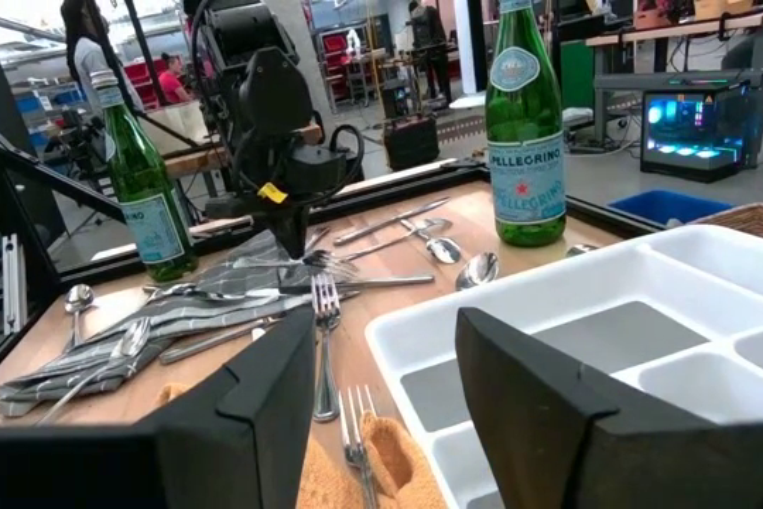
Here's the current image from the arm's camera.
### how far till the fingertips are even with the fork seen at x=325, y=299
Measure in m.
Roughly 0.342 m.

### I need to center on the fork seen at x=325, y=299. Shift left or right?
I'd say left.

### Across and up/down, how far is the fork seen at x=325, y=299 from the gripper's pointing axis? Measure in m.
It's 0.031 m to the left and 0.160 m down.

